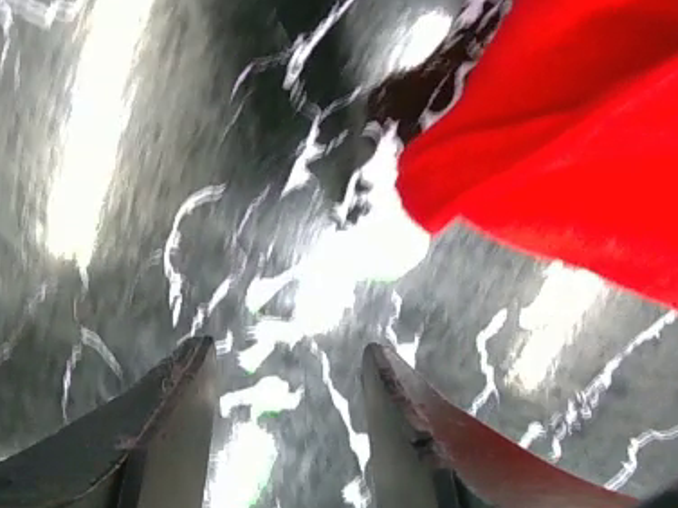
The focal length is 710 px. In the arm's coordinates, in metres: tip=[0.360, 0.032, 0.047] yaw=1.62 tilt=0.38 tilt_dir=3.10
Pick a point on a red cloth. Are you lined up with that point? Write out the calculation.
Red cloth: pixel (659, 128)
Going straight down, the gripper lands at: (286, 274)
Offset right in the image ≈ 0.068 m
Offset up in the image ≈ 0.049 m
Image right, in the arm's axes = (cos(yaw), sin(yaw)) = (cos(1.62), sin(1.62)) = (-0.049, 0.999)
Image up, in the arm's axes = (-sin(yaw), cos(yaw)) = (-0.999, -0.049)
Move = offset right × image right + offset up × image up = 0.068 × (-0.049, 0.999) + 0.049 × (-0.999, -0.049) = (-0.052, 0.066) m
Goal = tip + move = (0.360, 0.032) + (-0.052, 0.066) = (0.308, 0.098) m
Distance to move = √((-0.052)² + 0.066²) = 0.084 m
Lined up (within 0.02 m)? 0.084 ≥ 0.02, so no
